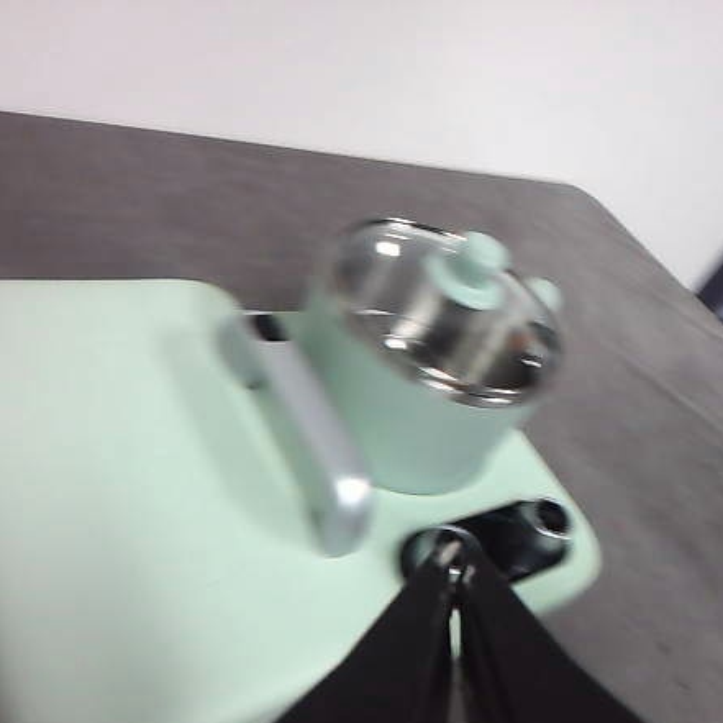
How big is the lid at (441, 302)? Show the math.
Physical size ≈ 14.8 cm
Opposite edges: (340, 252), (558, 361)
Size in the image = √((558 − 340)² + (361 − 252)²) = 244 px
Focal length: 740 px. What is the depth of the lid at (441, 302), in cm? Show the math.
Distance from the camera = focal length × physical size ÷ size in the image = 740 × 14.8 ÷ 244 = 44.9 cm
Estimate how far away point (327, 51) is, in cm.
74.6
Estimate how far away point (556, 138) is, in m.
1.05
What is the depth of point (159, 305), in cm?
41.3
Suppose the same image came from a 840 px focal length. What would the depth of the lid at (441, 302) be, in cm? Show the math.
Distance from the camera = focal length × physical size ÷ size in the image = 840 × 14.8 ÷ 244 = 51.0 cm
